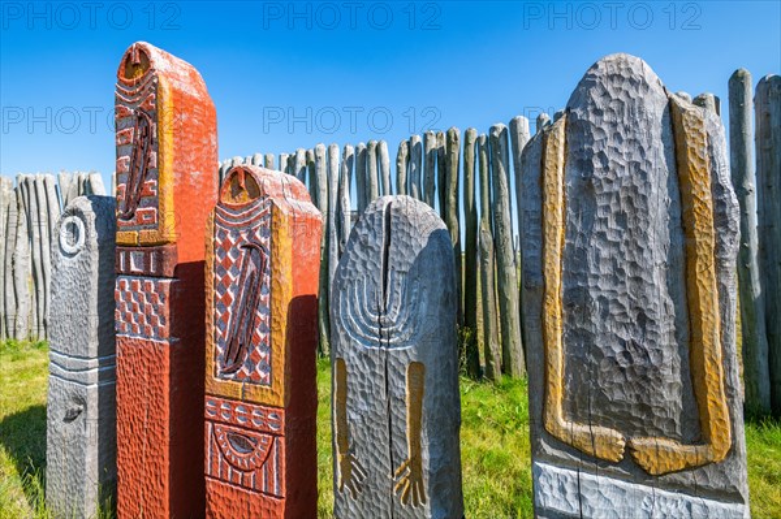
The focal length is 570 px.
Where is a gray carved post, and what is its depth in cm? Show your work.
Pixel: (747, 243)
Endpoints: (739, 69), (760, 412)
Size in the image = √((760 − 739)² + (412 − 69)²) = 344 px
Actual size ≈ 225.0 cm
Depth = focal length × actual size ÷ size in the image = 570 × 225.0 ÷ 344 = 372.8 cm
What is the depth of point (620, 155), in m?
1.49
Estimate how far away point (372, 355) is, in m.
1.79
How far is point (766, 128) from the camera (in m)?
3.67
